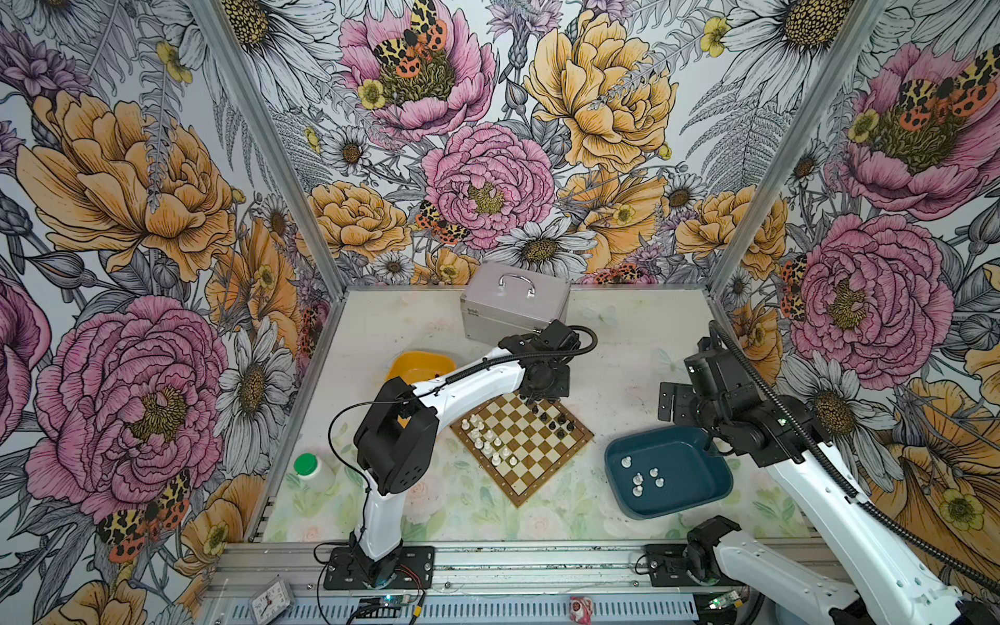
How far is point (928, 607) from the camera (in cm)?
37.8
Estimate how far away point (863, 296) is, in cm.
76.4
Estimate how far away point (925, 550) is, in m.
0.385
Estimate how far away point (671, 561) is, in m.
0.753
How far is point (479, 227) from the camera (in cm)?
112.6
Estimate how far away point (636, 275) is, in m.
1.273
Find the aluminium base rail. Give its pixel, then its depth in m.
(598, 565), 0.768 m
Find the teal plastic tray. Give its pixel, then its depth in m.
(650, 475), 0.864 m
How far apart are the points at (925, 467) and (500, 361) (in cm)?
72.2
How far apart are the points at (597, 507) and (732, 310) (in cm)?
75.7
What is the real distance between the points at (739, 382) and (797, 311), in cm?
56.7
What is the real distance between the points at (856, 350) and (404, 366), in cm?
97.3
